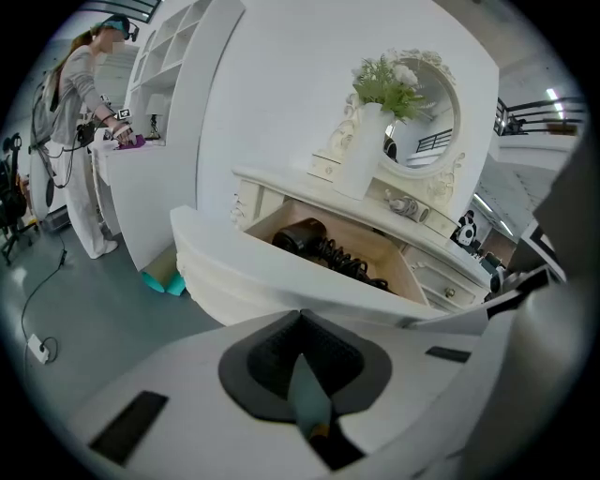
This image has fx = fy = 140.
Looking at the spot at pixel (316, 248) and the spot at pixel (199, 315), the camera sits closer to the spot at pixel (316, 248).
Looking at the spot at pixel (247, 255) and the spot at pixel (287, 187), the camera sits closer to the spot at pixel (247, 255).
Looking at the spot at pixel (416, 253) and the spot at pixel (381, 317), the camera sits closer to the spot at pixel (381, 317).
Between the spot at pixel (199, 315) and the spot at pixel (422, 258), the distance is 92.7 cm.
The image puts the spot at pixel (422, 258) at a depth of 28.8 cm.
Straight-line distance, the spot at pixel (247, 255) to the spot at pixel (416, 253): 37.9 cm.
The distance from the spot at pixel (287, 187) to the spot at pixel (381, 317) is 27.3 cm.
